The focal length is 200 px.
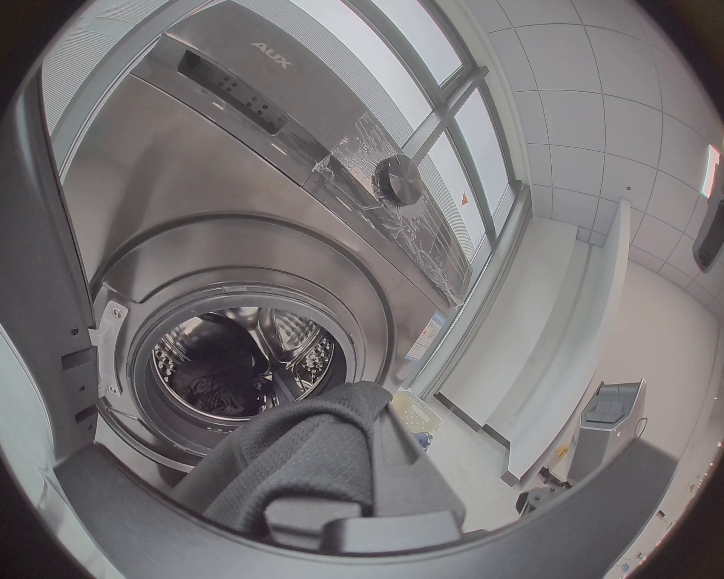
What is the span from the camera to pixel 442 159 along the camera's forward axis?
1235 mm

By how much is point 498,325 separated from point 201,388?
260.9cm

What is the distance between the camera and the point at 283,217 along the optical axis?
162 mm

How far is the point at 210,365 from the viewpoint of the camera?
0.41m

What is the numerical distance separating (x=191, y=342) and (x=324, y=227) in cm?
49.9

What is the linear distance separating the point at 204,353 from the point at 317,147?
0.56 meters

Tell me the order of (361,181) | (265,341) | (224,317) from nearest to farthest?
(361,181)
(224,317)
(265,341)

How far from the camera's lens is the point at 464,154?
1.31 metres

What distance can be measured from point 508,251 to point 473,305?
2.551 ft

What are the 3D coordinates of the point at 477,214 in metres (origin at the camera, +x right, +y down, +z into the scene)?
(1.190, -0.777, 1.774)

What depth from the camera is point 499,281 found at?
6.592ft

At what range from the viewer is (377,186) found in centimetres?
19.1

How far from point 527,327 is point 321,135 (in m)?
2.62

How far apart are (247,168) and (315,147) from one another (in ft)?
0.20

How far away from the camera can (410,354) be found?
0.36 m

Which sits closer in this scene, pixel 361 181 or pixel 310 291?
pixel 361 181

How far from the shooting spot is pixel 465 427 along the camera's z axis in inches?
68.95

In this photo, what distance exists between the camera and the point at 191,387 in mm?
330

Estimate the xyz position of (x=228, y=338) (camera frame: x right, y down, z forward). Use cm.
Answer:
(-35.4, 13.0, 45.0)

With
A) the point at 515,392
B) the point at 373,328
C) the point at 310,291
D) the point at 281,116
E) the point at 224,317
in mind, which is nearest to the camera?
the point at 281,116

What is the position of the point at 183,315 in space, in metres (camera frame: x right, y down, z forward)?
(-0.167, 0.024, 0.143)

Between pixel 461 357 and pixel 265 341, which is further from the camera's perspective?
pixel 461 357

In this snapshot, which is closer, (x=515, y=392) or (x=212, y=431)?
(x=212, y=431)
